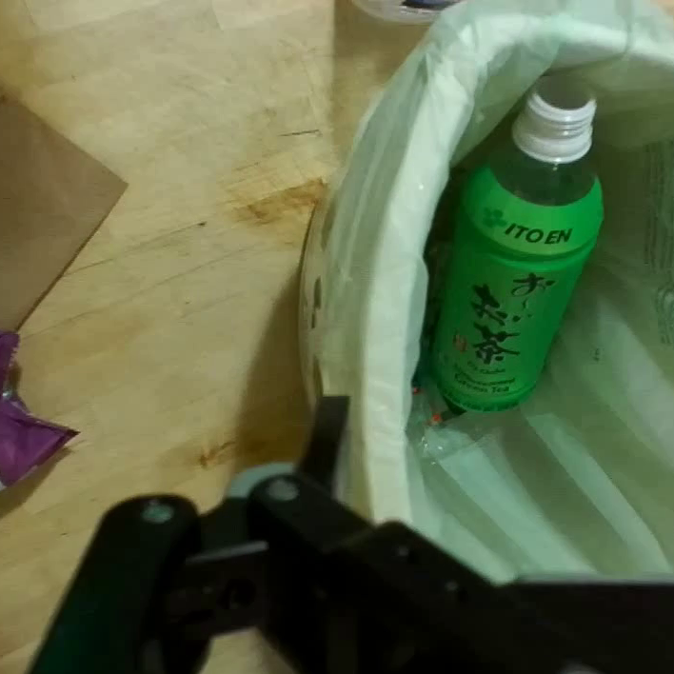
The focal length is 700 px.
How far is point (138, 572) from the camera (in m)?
0.094
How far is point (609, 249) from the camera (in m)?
0.356
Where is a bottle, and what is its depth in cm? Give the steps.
Location: (527, 227)
Opposite edges: (455, 229), (584, 261)
Span in the image = √((584 − 455)² + (261 − 229)²) = 133 px
Physical span ≈ 5.8 cm
Depth = focal length × physical span ÷ span in the image = 700 × 5.8 ÷ 133 = 30.5 cm
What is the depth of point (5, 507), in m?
0.389
